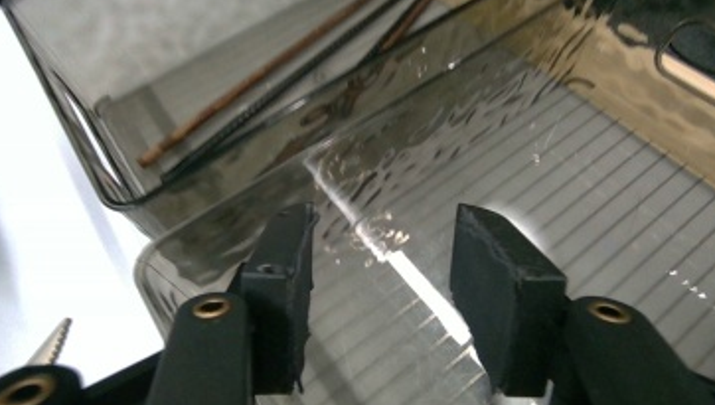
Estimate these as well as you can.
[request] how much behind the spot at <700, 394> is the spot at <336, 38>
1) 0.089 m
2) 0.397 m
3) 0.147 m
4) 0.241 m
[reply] 4
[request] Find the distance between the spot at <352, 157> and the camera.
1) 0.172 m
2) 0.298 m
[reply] 1
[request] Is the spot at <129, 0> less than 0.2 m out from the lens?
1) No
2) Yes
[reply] 1
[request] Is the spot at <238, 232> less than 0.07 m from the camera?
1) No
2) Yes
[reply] 1
